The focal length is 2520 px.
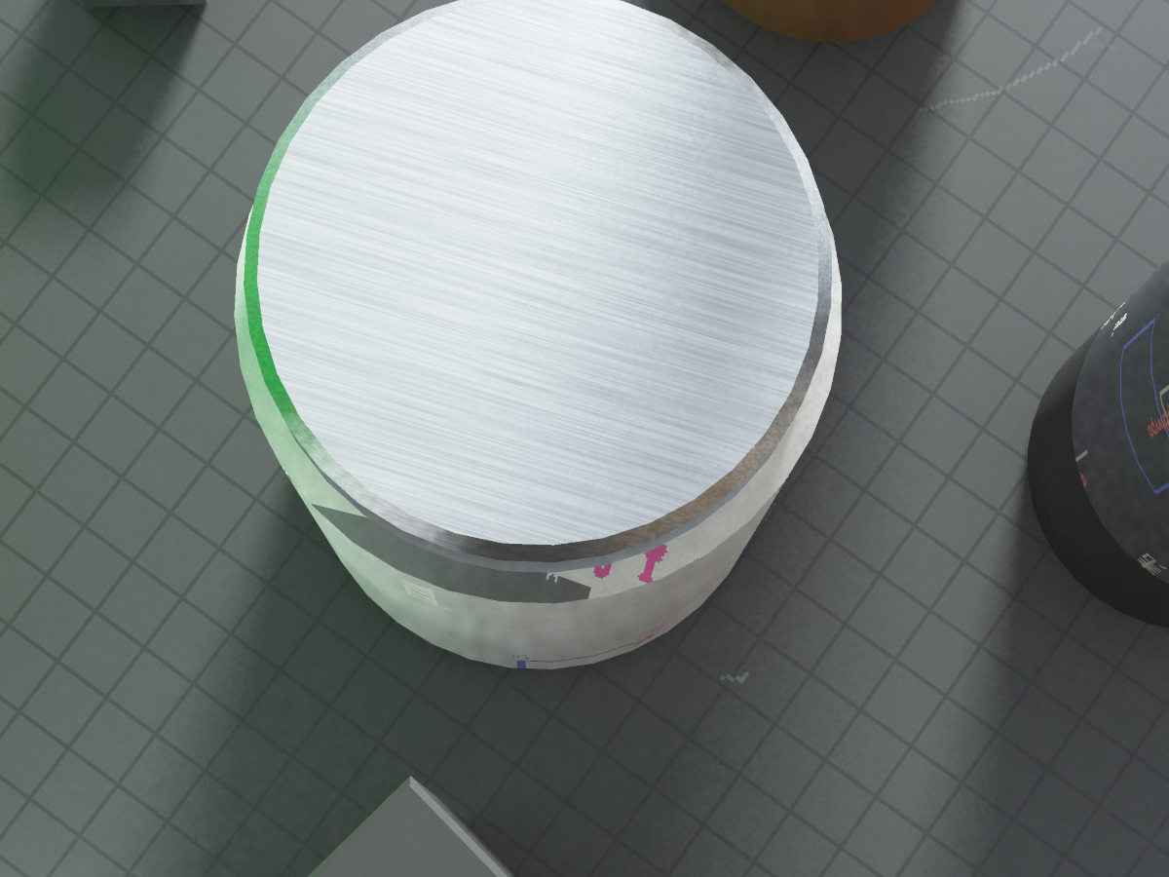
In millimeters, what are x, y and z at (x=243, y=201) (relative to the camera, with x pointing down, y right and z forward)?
(-44, -64, 470)

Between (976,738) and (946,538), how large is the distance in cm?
3.7

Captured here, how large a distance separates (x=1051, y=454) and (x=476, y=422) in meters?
0.15

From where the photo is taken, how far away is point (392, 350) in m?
0.33

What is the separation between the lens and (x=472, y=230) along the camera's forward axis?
1.088 ft

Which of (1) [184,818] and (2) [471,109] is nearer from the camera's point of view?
(2) [471,109]

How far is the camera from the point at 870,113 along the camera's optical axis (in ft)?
1.56

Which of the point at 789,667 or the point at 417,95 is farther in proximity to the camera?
the point at 789,667

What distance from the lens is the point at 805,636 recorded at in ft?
1.50

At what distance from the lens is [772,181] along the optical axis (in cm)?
33.3

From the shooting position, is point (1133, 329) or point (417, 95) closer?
point (417, 95)

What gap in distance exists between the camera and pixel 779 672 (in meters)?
0.46

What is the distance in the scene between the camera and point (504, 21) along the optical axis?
33.7cm

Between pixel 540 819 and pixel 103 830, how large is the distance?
0.256ft

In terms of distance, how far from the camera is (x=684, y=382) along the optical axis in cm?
32.8

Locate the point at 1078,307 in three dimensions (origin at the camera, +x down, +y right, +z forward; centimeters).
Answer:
(-2.4, 9.2, 46.9)
